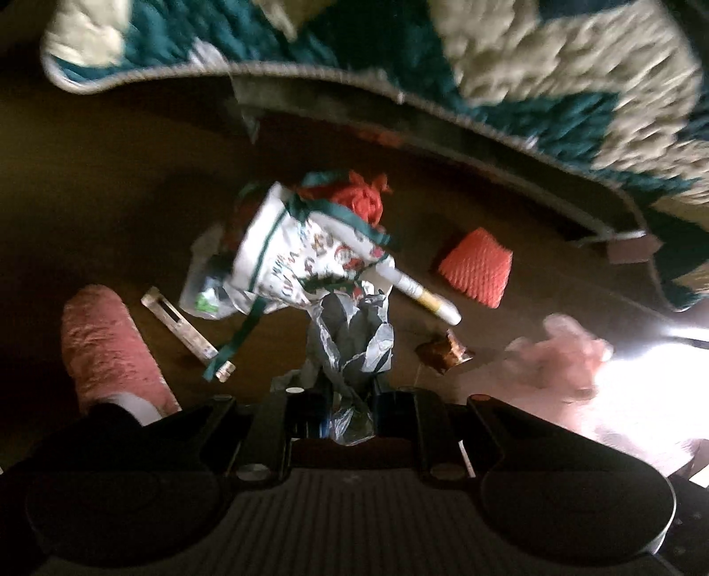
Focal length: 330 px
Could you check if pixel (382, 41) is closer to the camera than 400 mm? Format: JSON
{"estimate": true}

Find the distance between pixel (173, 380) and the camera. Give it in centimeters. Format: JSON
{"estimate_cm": 40.0}

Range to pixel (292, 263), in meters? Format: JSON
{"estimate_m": 0.363}

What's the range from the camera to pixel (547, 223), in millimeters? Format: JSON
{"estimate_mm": 452}

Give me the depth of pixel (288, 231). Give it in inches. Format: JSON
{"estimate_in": 14.0}

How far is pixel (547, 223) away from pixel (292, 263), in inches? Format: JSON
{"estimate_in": 15.1}

